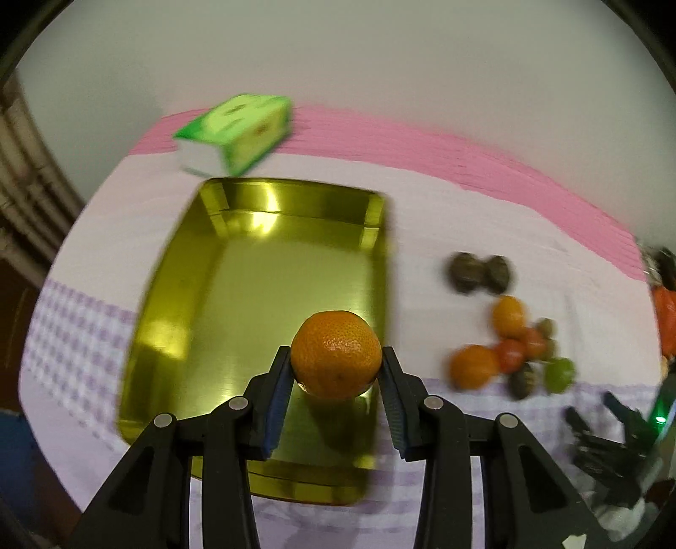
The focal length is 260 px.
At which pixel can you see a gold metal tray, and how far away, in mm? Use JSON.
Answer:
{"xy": [203, 295], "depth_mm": 214}

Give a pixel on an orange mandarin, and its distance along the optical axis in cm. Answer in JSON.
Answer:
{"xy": [336, 352], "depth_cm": 9.9}

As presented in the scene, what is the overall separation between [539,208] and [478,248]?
0.190 meters

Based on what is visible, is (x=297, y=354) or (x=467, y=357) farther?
(x=467, y=357)

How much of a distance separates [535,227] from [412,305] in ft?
0.791

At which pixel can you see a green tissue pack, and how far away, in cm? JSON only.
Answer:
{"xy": [236, 131], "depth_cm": 23.7}

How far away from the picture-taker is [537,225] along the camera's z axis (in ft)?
0.924

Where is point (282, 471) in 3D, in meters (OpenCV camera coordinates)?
(-0.040, 0.139, 0.158)

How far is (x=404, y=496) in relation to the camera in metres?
0.153

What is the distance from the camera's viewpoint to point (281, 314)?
213 mm

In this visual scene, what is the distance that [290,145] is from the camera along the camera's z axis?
31.8 cm

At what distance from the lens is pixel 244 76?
316mm

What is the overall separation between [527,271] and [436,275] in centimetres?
13.3

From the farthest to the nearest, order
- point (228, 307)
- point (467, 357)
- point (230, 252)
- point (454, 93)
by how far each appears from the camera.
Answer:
point (454, 93), point (230, 252), point (228, 307), point (467, 357)

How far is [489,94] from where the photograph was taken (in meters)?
0.268

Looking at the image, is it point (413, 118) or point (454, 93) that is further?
point (413, 118)

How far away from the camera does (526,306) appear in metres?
0.233

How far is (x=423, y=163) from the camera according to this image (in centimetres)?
31.6

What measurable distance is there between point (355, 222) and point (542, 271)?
24.7cm

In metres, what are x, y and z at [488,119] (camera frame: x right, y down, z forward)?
(0.249, -0.277, 0.307)
